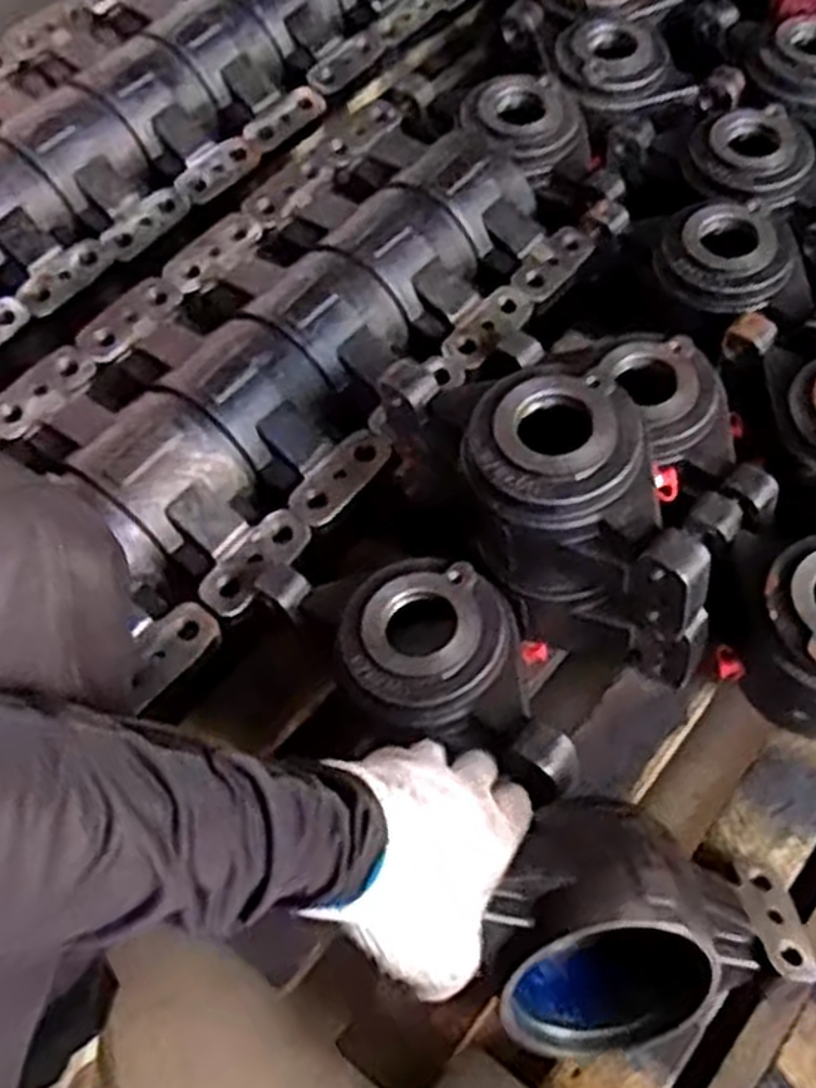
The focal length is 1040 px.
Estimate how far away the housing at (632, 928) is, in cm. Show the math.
Edges: (490, 968), (815, 968)
True size: about 17.7 cm
Size in the image = 815 - 490 = 325 px
Depth = focal length * true size / size in the image = 1040 * 17.7 / 325 = 56.6 cm
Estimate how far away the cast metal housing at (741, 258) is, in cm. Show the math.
Edges: (652, 258), (802, 258)
True size: about 11.3 cm
Size in the image = 802 - 652 = 150 px
Depth = focal length * true size / size in the image = 1040 * 11.3 / 150 = 78.3 cm
